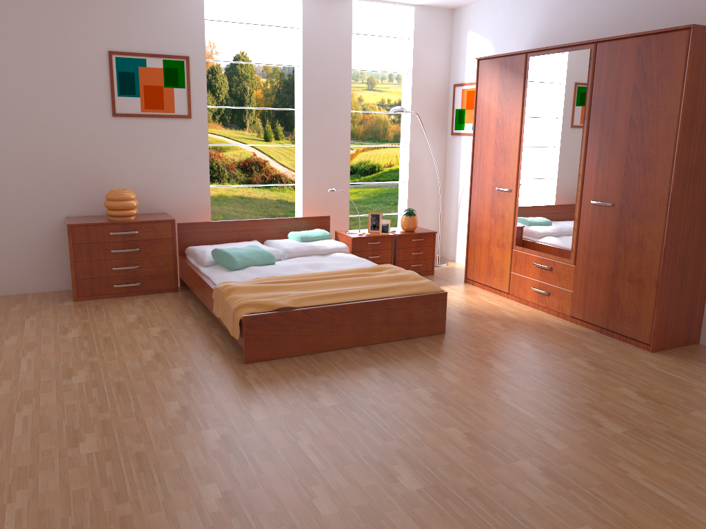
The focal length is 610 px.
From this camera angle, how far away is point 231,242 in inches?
215

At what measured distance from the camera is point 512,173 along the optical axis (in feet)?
16.3

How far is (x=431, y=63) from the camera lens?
627 cm

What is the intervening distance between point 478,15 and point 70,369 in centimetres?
478

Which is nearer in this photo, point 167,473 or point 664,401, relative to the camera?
point 167,473

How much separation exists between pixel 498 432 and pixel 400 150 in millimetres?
4178

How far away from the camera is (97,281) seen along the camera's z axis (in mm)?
4879

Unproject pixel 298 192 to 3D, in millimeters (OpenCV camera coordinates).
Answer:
(-540, -710, 6024)

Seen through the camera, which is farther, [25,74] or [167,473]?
[25,74]

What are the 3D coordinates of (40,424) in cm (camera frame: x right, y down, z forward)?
(-145, 74, 284)

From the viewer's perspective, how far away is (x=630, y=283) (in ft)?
13.2

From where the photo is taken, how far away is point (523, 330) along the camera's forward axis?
14.2ft

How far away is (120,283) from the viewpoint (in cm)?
496

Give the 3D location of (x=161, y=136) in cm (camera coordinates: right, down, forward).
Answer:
(-164, -110, 526)

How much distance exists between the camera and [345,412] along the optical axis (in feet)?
9.89

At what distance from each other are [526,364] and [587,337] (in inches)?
30.0

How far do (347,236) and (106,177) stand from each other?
6.95 ft

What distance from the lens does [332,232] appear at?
6.16 m

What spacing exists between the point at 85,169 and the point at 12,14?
1.23 metres

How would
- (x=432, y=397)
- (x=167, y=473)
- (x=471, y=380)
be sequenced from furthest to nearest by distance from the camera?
1. (x=471, y=380)
2. (x=432, y=397)
3. (x=167, y=473)

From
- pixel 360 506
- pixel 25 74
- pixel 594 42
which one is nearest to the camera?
pixel 360 506

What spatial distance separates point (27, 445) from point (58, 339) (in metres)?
1.43

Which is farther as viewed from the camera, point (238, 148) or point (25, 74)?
point (238, 148)
